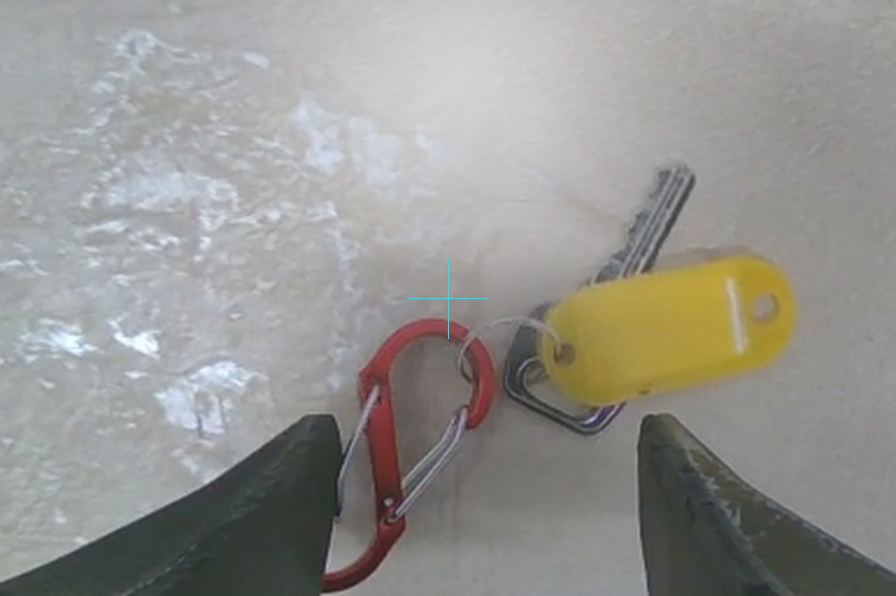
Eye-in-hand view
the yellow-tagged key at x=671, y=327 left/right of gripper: Right.
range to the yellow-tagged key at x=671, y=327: 16.2 centimetres.
